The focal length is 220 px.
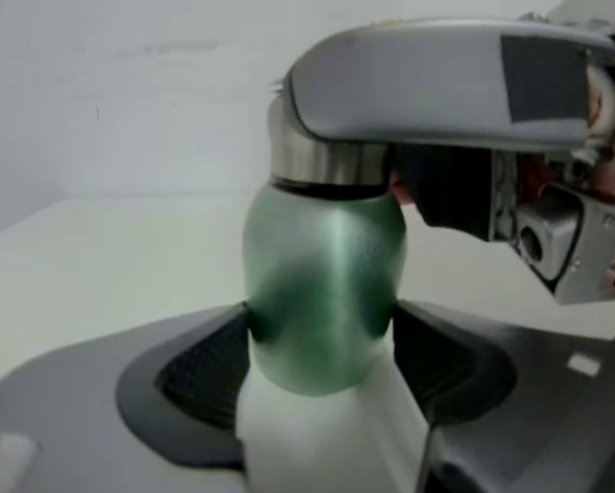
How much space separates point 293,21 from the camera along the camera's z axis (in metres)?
0.282

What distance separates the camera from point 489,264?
1.144 feet

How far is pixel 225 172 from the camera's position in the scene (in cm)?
40.1

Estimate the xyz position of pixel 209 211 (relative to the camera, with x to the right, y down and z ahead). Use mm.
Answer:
(-168, -56, 360)

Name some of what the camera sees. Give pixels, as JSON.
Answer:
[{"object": "cup", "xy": [324, 281]}]

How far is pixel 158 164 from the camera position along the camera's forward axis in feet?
1.189

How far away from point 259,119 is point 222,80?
4.02 inches

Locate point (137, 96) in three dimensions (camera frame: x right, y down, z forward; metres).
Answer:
(-0.321, -0.260, 0.291)

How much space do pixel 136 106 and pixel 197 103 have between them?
4.87 inches

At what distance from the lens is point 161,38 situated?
0.248 m

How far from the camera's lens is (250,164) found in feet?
1.324

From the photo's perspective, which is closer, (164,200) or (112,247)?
(112,247)

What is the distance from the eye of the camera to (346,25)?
301 mm

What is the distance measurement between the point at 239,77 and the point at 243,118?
78 mm

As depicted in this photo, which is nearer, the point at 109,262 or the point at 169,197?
the point at 109,262

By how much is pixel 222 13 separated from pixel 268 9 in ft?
0.284

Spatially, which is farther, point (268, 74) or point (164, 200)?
point (164, 200)

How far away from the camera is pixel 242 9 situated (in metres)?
0.253
